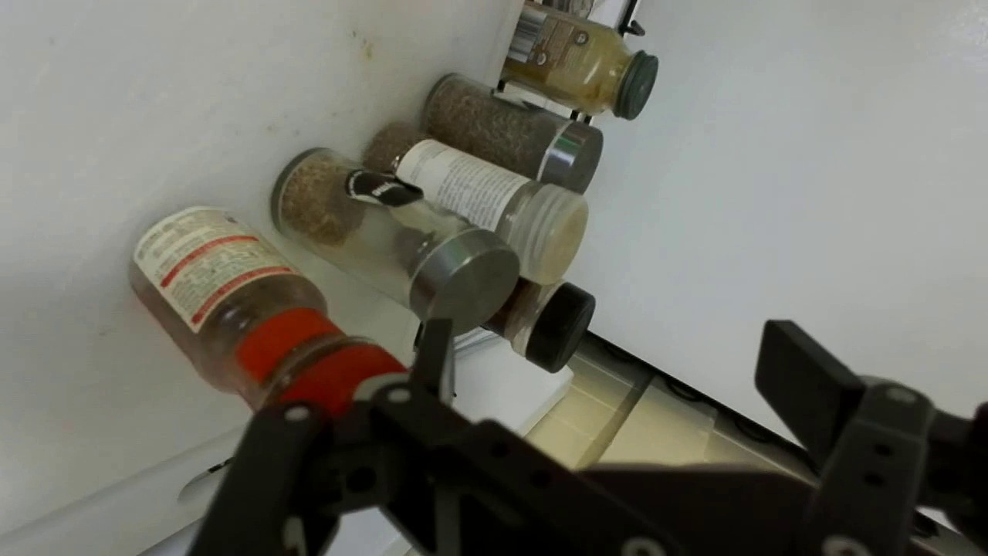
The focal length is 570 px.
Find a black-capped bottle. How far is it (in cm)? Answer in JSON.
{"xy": [552, 324], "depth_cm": 29.7}
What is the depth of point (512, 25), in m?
0.337
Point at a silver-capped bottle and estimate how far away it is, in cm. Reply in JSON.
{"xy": [386, 231], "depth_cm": 20.8}
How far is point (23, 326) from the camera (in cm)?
17.5
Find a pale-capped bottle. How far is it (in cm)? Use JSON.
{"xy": [495, 201], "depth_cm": 24.6}
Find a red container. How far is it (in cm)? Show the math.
Position in the image: (224, 302)
Edges: (204, 381), (302, 274)
Size in pixels = √((302 - 204)² + (381 - 274)²) = 145 px
True size ≈ 4.3 cm
Depth = focal length · true size / size in pixels = 570 · 4.3 / 145 = 16.9 cm
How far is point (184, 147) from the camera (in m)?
0.191
